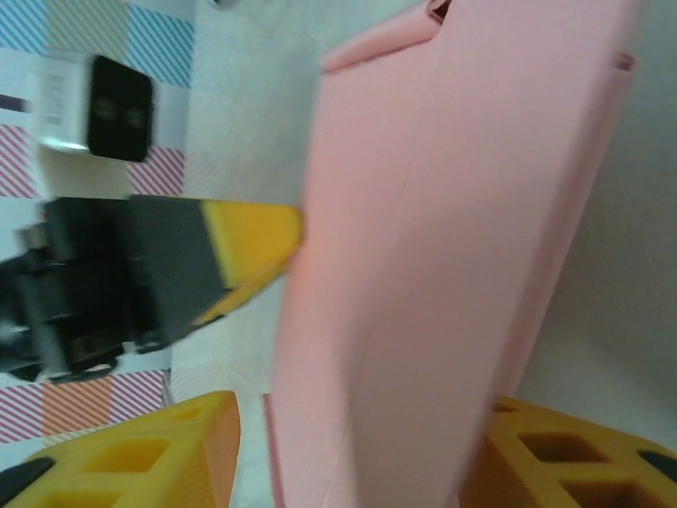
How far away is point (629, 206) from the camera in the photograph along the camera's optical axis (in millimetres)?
102

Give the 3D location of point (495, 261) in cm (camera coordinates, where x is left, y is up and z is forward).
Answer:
(-2.5, -0.1, 6.3)

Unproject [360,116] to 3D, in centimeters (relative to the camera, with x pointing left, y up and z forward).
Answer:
(-0.8, 4.1, 12.3)

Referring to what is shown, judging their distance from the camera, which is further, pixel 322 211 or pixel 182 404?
pixel 322 211

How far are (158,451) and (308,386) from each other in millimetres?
72

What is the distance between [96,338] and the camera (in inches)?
6.35

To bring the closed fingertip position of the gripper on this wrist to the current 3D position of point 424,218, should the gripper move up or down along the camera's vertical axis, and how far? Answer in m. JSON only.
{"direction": "up", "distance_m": 0.042}

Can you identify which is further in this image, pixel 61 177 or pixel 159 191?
pixel 159 191

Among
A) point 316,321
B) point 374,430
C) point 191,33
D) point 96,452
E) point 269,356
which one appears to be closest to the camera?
point 96,452

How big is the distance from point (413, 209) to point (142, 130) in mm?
162

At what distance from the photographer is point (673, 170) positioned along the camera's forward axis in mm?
95

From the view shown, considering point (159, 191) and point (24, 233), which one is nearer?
point (24, 233)

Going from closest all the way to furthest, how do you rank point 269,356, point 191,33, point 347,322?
point 347,322 → point 269,356 → point 191,33

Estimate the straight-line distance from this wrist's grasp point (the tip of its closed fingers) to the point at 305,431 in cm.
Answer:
5.1

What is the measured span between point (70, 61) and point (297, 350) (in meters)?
0.148

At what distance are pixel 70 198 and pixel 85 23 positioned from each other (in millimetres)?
488

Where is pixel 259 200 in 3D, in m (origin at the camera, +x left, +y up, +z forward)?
(0.056, 0.042, 0.316)

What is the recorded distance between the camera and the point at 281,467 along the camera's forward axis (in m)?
0.157

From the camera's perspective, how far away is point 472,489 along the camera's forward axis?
0.074 metres

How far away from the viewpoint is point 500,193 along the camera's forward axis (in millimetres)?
63

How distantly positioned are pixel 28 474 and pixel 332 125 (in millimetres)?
124

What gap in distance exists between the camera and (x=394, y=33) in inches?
3.93

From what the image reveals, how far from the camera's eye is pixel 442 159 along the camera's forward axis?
0.079 m

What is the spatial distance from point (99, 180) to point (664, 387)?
0.707ft

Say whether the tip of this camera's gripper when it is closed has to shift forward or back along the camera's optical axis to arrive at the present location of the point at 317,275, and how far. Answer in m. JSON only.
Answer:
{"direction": "forward", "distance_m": 0.049}

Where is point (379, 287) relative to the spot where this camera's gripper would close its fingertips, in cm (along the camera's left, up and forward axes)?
(-0.9, 2.8, 0.6)

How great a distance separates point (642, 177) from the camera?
0.327 feet
